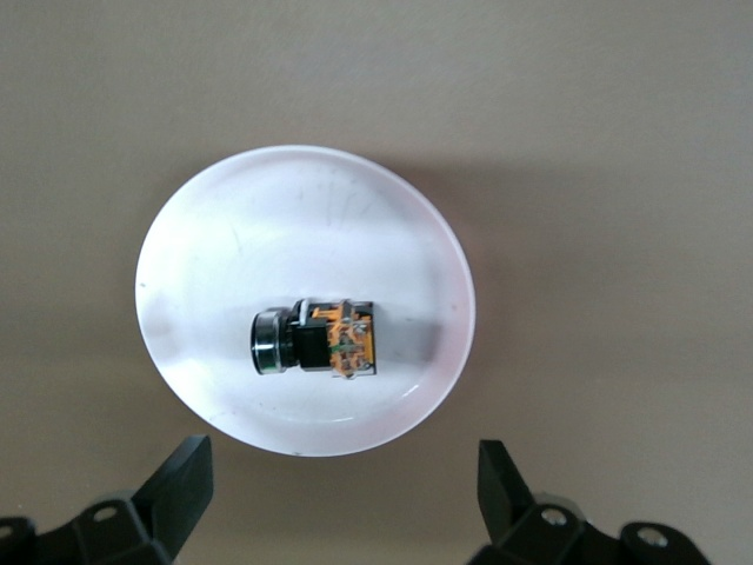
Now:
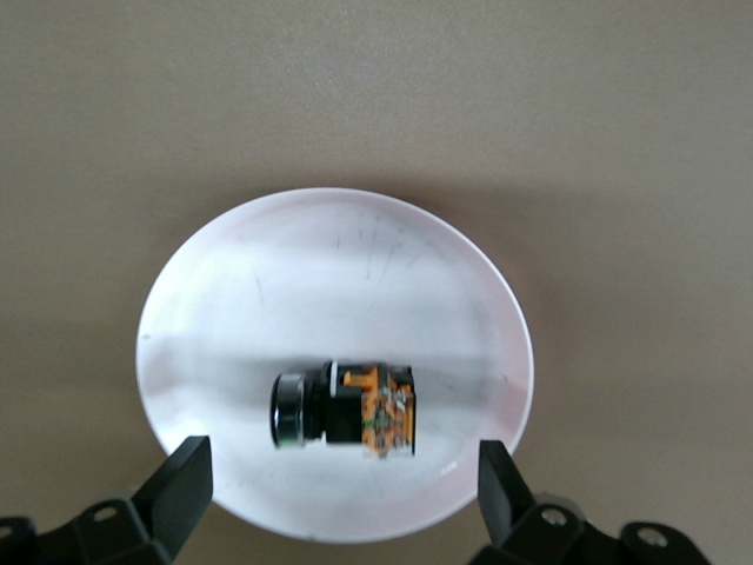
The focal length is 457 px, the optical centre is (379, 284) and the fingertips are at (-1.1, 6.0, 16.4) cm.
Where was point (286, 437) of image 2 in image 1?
[266, 364]
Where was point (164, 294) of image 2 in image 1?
[154, 249]
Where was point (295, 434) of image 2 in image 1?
[274, 362]
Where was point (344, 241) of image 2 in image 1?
[306, 194]
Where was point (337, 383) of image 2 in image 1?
[306, 316]
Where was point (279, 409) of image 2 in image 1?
[258, 340]
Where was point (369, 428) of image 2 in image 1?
[336, 353]
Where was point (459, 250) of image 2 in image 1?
[405, 197]
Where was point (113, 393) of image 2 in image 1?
[120, 341]
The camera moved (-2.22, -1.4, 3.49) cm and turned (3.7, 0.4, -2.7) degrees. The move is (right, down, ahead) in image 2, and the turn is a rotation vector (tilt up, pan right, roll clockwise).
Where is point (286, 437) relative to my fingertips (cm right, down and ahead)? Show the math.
Same point in image 1: (266, 364)
Lens distortion: small
Corrected for the turn = (266, 364) rotated by (-3.7, -0.4, 2.7) degrees = (257, 389)
Shift in y = 389 − 437 = -48 px
Pixels from centre = 389 − 284 = 105 px
Depth = (focal length × move down − pixels from centre × move ahead) ÷ shift = (457 × (-1.4) − 105 × 3.49) ÷ (-48) = (-639.8 − 366.45) ÷ (-48) = -1006.25 ÷ (-48) = 21.0 cm
Right of the camera = (x − centre x) × depth ÷ focal length = (286 − 379) × 21.0 ÷ 457 = -4.3 cm
Down from the camera = (y − centre y) × depth ÷ focal length = (437 − 284) × 21.0 ÷ 457 = 7.0 cm
Offset = (right, down, depth) − fingertips = (-4.3, 7.0, 21.0) − (-1.1, 6.0, 16.4) = (-3.2, 1.0, 4.6) cm
If I closed now, would that point be between the fingertips? no
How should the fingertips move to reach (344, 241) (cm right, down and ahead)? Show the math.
Same point in image 1: (306, 194)
Lens distortion: small
Corrected for the turn = (306, 194) rotated by (-3.7, -0.4, 2.7) degrees = (307, 221)
Shift in x = 307 − 344 = -37 px
Pixels from centre = 307 − 379 = -72 px
Depth = (focal length × move right − pixels from centre × move ahead) ÷ shift = (457 × (-2.22) − (-72) × 3.49) ÷ (-37) = (-1014.54 − (-251.28)) ÷ (-37) = -763.26 ÷ (-37) = 20.6 cm
Right of the camera = (x − centre x) × depth ÷ focal length = (344 − 379) × 20.6 ÷ 457 = -1.6 cm
Down from the camera = (y − centre y) × depth ÷ focal length = (241 − 284) × 20.6 ÷ 457 = -1.9 cm
Offset = (right, down, depth) − fingertips = (-1.6, -1.9, 20.6) − (-1.1, 6.0, 16.4) = (-0.5, -7.9, 4.2) cm
If I closed now, would that point be between the fingertips? no
